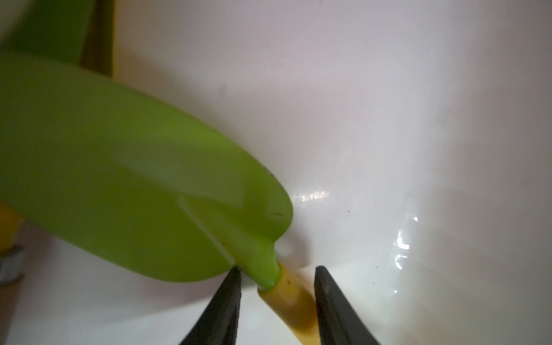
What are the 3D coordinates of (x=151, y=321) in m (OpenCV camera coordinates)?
(-0.060, 0.068, 0.092)

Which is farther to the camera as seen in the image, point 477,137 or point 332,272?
point 332,272

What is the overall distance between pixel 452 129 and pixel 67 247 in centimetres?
16.7

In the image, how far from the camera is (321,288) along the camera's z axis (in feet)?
0.264

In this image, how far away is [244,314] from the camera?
0.102 m

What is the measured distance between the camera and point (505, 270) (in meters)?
0.076

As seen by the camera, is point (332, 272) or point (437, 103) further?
point (332, 272)

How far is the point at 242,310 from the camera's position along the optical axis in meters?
0.102

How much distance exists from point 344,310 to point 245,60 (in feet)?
0.290

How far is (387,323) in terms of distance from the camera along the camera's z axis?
12.3 cm

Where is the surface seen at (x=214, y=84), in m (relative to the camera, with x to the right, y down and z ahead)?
(-0.022, -0.029, 0.069)

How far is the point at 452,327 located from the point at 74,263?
17.3 centimetres

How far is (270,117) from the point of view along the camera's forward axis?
76 millimetres

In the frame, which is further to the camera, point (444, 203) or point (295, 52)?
point (444, 203)

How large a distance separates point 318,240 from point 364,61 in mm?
78

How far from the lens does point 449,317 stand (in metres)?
0.095

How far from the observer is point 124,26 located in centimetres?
6.1
